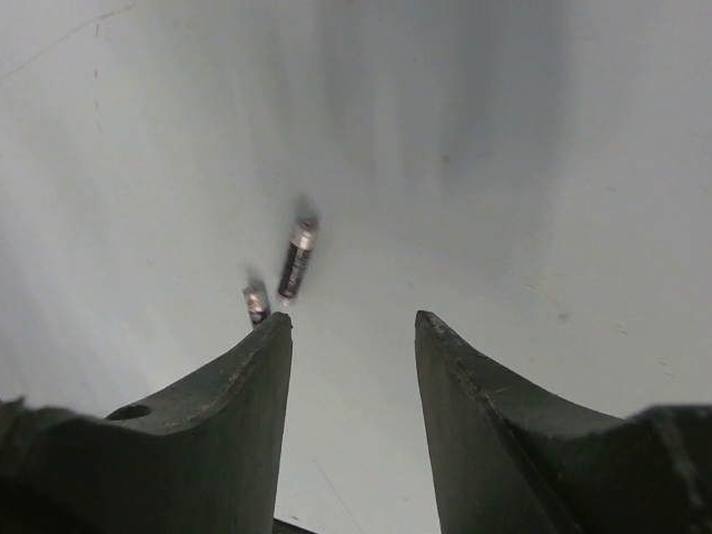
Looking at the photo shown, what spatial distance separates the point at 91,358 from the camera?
34.5 cm

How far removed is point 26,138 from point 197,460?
10.98 inches

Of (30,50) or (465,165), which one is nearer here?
(465,165)

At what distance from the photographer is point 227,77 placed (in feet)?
0.601

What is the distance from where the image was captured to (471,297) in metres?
0.175

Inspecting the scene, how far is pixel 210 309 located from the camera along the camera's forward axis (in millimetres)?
252

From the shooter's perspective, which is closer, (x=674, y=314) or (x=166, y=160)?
(x=674, y=314)

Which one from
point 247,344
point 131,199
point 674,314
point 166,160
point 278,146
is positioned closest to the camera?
point 247,344

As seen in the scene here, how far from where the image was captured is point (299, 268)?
203 mm

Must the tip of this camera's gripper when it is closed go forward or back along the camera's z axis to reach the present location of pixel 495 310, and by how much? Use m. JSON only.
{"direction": "forward", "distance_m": 0.024}

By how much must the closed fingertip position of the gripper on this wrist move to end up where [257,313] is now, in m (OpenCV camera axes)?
(-0.047, 0.004, 0.081)

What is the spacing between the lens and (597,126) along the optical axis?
13.3 centimetres

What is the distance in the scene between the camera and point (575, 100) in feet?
0.435

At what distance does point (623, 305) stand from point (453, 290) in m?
0.056

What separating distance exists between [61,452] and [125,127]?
0.218 metres

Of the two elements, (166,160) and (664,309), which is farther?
(166,160)

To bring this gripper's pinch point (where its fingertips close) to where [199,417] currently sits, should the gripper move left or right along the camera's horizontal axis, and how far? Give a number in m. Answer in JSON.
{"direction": "left", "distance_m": 0.022}

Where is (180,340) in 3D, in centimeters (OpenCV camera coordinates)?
(-10.3, 4.4, 28.0)

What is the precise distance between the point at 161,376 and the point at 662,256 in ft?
0.934

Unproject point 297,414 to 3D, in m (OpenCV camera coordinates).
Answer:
(-0.032, 0.079, 0.257)

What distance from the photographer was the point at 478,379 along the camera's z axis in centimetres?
9.1

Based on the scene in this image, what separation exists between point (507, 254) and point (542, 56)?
62 mm

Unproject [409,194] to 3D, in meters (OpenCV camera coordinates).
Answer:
(0.019, -0.026, 0.169)

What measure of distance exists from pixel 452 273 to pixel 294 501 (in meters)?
0.205

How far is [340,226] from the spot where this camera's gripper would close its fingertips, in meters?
0.052

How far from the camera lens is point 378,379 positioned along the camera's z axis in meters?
0.217

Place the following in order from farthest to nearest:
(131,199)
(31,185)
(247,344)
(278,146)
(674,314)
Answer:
(31,185) → (131,199) → (278,146) → (674,314) → (247,344)
